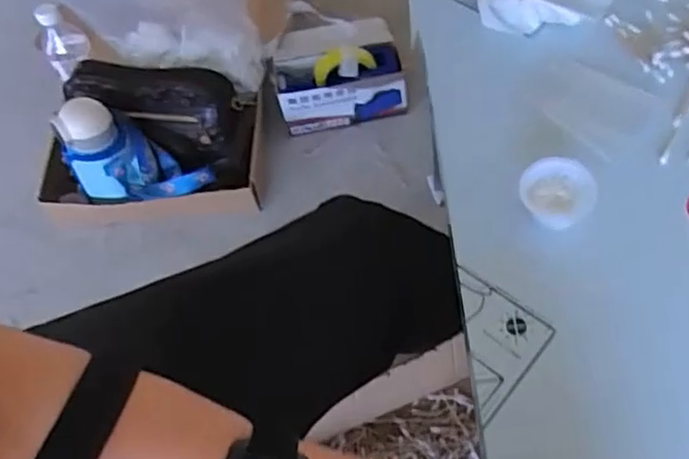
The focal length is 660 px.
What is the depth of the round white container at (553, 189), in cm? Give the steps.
Edge pixels: (518, 191), (597, 191)
Real size ≈ 5.8 cm
Size in the image = 597 - 518 = 79 px
Distance = focal length · real size / size in the image = 660 · 5.8 / 79 = 48.5 cm
